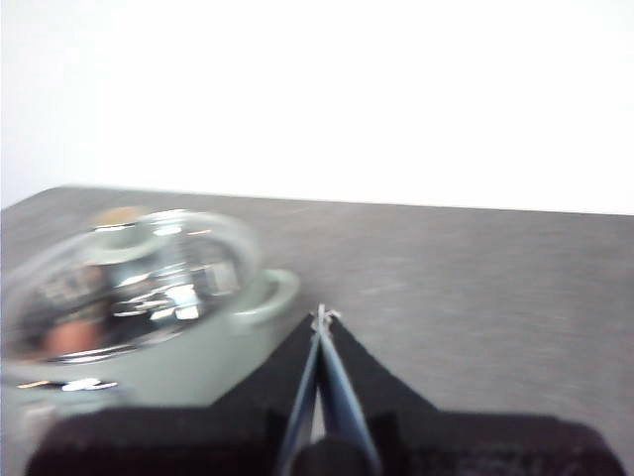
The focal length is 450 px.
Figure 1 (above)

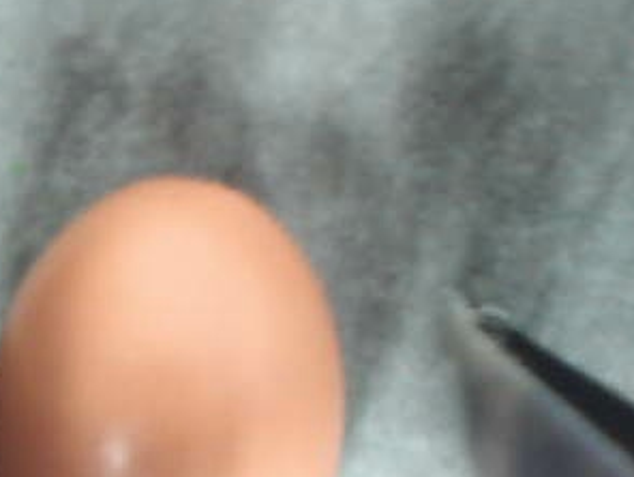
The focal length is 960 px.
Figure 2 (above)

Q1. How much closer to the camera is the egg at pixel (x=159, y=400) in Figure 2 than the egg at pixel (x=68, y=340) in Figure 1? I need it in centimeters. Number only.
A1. 31.6

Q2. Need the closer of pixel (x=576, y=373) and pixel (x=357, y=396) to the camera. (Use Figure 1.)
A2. pixel (x=357, y=396)

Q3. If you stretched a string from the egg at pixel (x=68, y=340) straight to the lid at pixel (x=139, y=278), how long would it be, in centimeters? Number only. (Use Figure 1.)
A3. 9.4

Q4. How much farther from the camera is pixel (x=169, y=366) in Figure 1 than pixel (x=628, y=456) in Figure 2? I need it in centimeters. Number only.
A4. 24.6

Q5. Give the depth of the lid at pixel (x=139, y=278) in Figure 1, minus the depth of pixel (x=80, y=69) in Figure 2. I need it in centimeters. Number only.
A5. 35.5

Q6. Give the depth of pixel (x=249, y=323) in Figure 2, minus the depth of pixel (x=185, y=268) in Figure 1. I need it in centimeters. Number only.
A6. -39.3

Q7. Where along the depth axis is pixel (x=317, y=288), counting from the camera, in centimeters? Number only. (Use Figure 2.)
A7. 11.9

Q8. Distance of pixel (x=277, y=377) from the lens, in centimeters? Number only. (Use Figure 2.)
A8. 10.9

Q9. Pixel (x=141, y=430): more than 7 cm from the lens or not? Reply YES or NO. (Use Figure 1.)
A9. NO

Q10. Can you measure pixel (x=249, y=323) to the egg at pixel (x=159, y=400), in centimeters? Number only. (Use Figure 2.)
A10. 1.3

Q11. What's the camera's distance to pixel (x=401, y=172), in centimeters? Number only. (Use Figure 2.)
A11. 13.7

